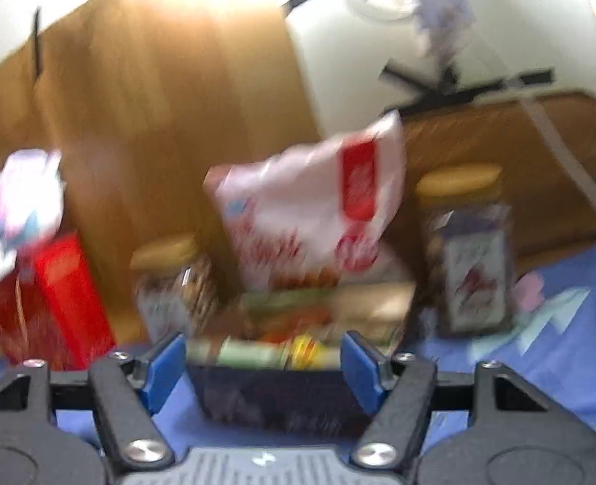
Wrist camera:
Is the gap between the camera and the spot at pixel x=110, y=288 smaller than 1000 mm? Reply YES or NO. YES
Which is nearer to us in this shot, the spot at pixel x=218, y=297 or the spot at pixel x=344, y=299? spot at pixel x=344, y=299
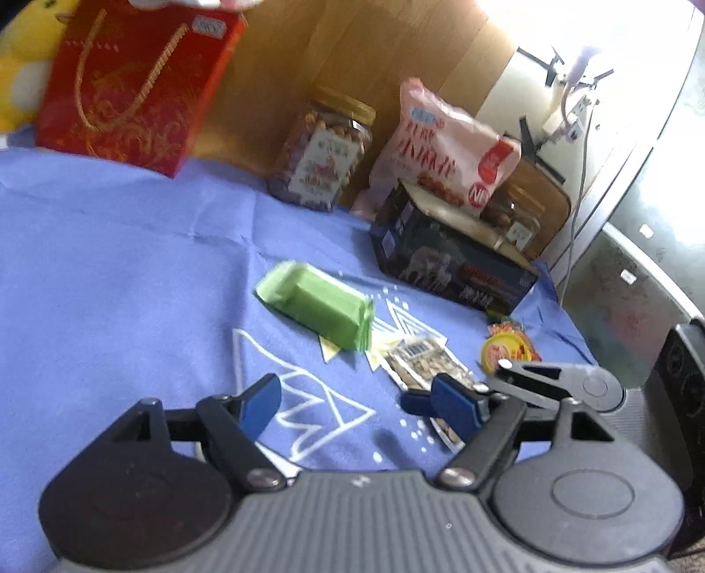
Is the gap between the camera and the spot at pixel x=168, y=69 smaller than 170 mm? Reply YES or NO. NO
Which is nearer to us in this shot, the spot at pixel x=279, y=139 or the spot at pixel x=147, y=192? spot at pixel x=147, y=192
